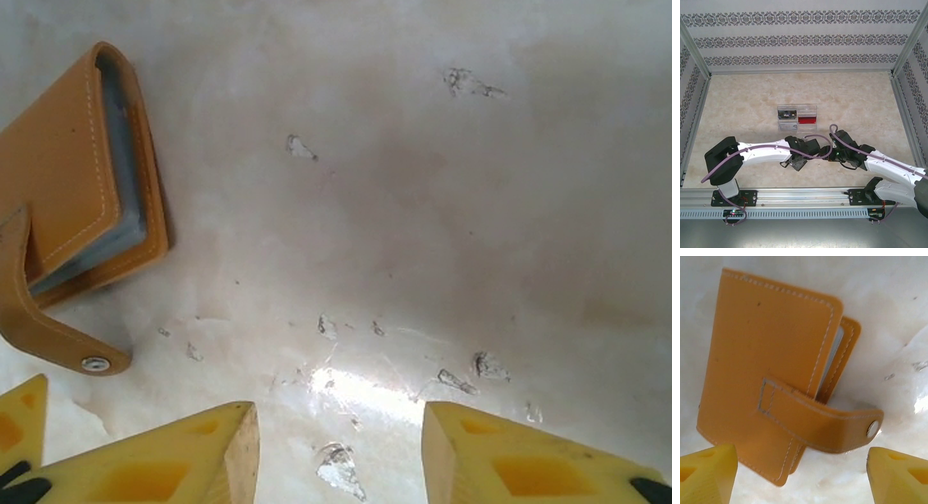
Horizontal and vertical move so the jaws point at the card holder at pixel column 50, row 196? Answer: Left: 97 millimeters and up: 11 millimeters.
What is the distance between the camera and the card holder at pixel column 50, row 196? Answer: Roughly 168 millimeters.
